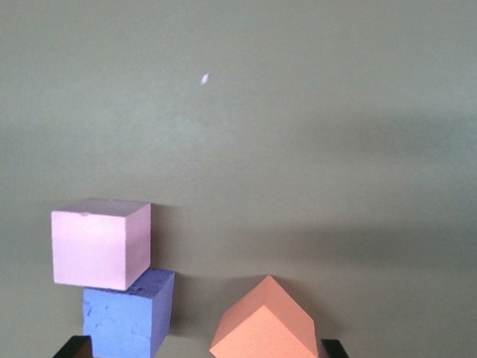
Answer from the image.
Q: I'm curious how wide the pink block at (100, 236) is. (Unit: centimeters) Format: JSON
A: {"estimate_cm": 8.0}
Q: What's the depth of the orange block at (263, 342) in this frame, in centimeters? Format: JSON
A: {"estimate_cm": 29.4}
